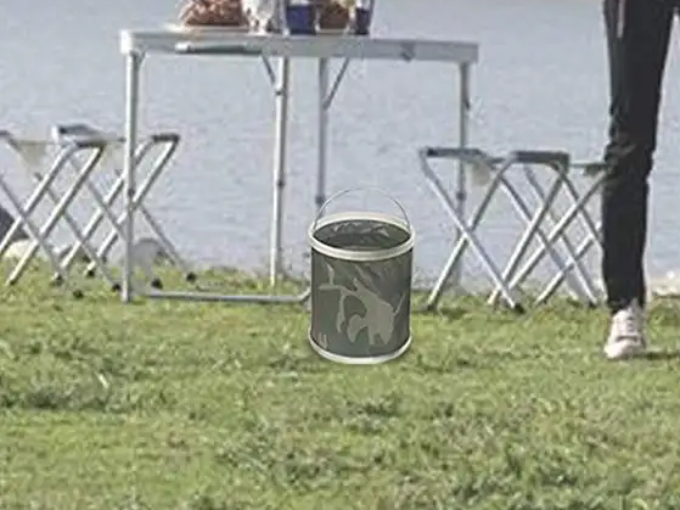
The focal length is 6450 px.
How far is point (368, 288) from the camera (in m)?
12.89
